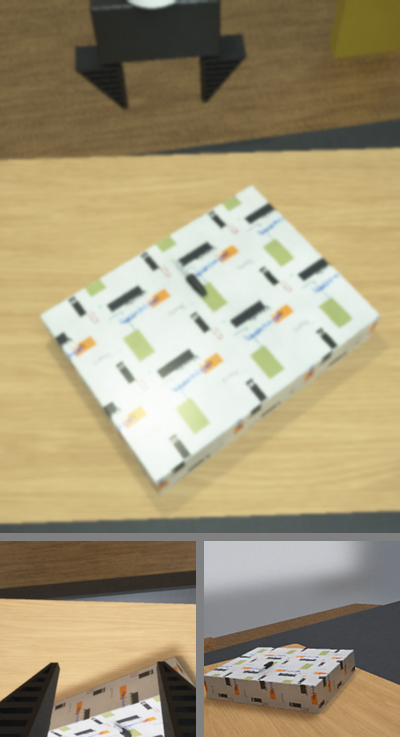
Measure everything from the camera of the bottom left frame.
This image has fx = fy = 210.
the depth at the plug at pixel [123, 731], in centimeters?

about 26.8 centimeters

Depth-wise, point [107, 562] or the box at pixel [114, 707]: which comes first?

the box at pixel [114, 707]

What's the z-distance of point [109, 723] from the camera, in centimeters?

about 26.5 centimeters

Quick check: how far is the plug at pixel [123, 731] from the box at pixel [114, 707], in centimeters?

about 4.7 centimeters

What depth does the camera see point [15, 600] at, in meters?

about 0.197 meters

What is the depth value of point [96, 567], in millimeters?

about 1041 millimeters

